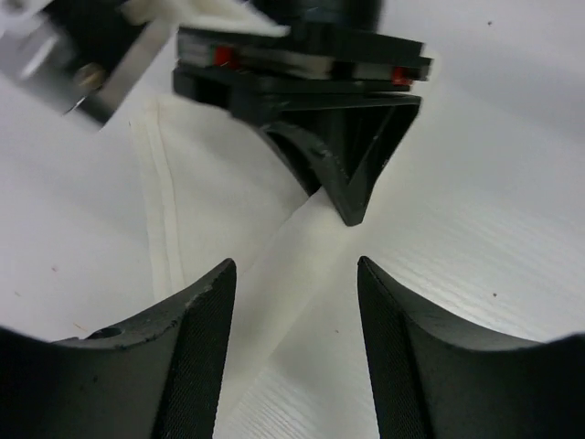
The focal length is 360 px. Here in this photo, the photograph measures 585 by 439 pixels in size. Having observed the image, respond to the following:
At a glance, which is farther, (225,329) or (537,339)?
(537,339)

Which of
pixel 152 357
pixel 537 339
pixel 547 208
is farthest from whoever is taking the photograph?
pixel 547 208

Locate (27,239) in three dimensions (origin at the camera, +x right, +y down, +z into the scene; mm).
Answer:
(-199, 13, 261)

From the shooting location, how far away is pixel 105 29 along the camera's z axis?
0.299 ft

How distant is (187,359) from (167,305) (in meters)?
0.017

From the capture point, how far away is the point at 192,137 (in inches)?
10.59

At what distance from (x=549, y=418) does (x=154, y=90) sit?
1.024 ft

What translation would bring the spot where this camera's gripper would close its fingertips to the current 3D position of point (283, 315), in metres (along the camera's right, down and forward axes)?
(-0.007, 0.040, 0.074)

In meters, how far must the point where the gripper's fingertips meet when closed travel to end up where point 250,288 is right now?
0.090

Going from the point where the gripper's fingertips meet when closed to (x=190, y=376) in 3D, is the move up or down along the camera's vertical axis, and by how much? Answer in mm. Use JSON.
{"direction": "down", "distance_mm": 20}

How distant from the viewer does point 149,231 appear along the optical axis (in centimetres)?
25.1

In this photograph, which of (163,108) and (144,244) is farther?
(163,108)

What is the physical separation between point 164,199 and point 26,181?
118mm

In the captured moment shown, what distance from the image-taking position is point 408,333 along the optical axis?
8.0 centimetres

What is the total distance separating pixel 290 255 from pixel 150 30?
0.523 feet

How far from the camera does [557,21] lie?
26.2 centimetres

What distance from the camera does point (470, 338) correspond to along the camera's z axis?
0.071m

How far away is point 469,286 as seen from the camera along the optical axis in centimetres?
21.6

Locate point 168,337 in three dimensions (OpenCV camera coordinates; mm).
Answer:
(-27, 24, 74)

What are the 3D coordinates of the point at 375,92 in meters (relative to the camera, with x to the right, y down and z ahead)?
(0.033, -0.054, 0.150)

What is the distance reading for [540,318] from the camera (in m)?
0.206

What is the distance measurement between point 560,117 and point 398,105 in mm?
143

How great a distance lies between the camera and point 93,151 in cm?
27.7

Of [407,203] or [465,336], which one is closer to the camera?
[465,336]

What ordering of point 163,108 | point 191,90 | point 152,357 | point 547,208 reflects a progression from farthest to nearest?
point 163,108 > point 547,208 > point 191,90 > point 152,357

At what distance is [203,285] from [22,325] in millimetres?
211

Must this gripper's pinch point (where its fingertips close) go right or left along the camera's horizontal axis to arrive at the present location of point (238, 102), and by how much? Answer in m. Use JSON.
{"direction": "left", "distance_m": 0.019}
